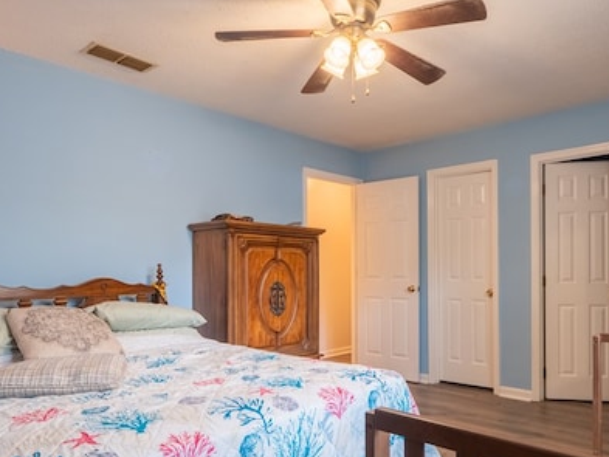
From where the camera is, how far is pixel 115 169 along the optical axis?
3.39 m

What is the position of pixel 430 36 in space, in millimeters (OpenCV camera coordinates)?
(685, -1023, 2619)

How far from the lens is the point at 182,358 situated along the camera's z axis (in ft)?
7.78

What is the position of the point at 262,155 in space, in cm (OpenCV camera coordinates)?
(-33, -60, 423)

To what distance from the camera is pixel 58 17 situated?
263 centimetres

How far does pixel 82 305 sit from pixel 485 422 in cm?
277

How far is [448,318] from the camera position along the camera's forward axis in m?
4.38

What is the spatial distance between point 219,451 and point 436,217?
3622 millimetres

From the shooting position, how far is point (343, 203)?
6.29 metres

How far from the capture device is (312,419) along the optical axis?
5.07 ft

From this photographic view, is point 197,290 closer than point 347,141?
Yes

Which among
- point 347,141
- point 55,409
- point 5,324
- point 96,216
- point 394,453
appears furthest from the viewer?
point 347,141

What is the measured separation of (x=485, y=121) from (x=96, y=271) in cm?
322

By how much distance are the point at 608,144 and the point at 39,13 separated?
367cm

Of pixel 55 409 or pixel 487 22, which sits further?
pixel 487 22

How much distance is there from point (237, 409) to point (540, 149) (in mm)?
3399

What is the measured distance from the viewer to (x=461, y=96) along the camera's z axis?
3.49m

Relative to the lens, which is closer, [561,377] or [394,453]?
[394,453]

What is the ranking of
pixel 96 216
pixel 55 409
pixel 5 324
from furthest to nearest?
pixel 96 216 > pixel 5 324 > pixel 55 409

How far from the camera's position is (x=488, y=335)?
4.07 meters

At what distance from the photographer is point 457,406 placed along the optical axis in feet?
11.8

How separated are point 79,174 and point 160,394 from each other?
6.59 ft

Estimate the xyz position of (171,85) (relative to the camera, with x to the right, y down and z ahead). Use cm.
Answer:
(-87, -94, 346)
